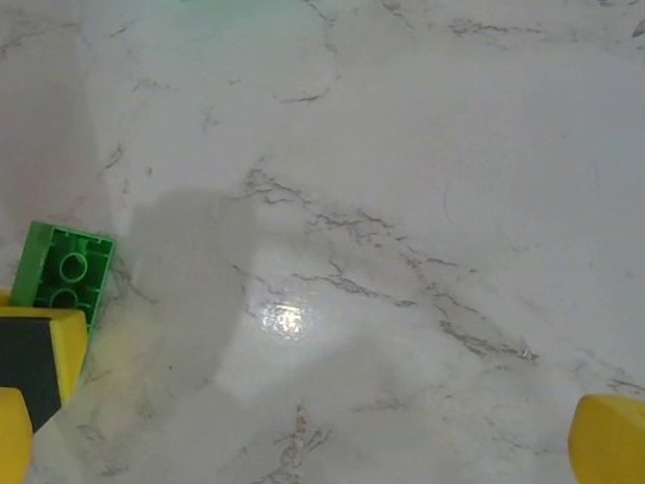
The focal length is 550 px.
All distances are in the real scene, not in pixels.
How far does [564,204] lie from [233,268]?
121 millimetres

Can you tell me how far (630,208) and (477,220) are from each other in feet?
0.139

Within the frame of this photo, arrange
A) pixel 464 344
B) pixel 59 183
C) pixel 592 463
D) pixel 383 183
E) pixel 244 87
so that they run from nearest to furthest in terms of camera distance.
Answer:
pixel 592 463, pixel 464 344, pixel 383 183, pixel 244 87, pixel 59 183

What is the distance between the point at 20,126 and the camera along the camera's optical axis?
30.4 cm

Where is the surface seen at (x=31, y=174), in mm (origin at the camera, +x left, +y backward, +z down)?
(158, -290, -37)

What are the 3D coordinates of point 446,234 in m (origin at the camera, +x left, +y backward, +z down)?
(-0.040, -0.182, -0.003)

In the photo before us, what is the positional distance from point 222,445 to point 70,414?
0.276 feet

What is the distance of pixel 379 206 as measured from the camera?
0.637 feet

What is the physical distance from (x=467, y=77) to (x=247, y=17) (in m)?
0.107

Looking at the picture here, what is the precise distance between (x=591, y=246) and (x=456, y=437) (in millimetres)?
69

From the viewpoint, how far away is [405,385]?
0.179 metres

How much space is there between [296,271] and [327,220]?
2.2 cm

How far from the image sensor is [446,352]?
0.576 ft

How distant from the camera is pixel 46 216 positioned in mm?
278

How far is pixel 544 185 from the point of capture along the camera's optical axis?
17.0 cm

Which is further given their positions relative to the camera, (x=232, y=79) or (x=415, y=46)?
(x=232, y=79)

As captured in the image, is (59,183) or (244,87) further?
(59,183)

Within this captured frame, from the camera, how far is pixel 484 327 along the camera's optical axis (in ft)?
0.563

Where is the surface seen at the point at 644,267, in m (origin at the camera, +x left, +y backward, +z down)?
(-0.088, -0.155, 0.007)

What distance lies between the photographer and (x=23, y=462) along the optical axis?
0.094m

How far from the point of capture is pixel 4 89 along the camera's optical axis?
0.318 metres

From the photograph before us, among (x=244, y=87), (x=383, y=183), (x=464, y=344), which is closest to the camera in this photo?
(x=464, y=344)

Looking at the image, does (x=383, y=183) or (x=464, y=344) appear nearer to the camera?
(x=464, y=344)
